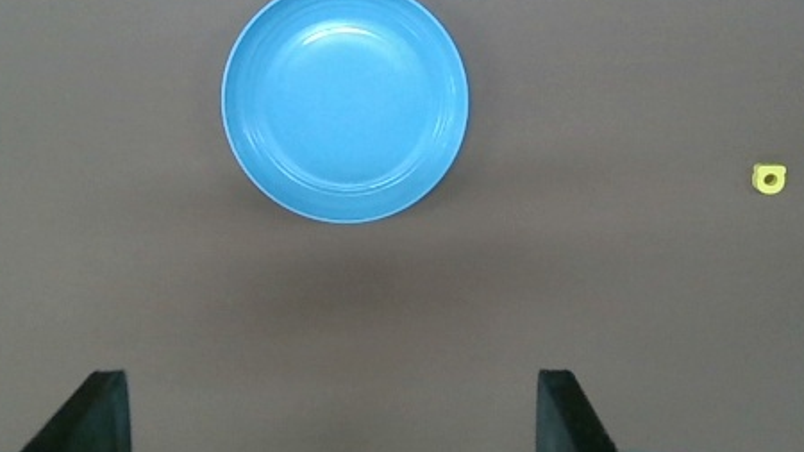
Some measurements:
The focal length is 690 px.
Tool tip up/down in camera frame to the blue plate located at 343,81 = up
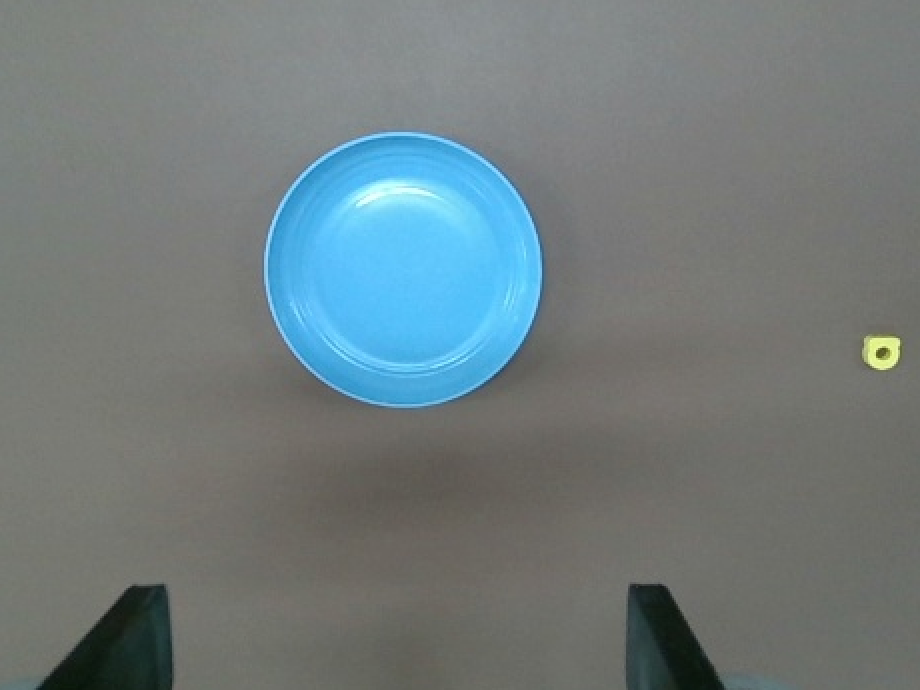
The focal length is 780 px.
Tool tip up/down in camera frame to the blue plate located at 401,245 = up
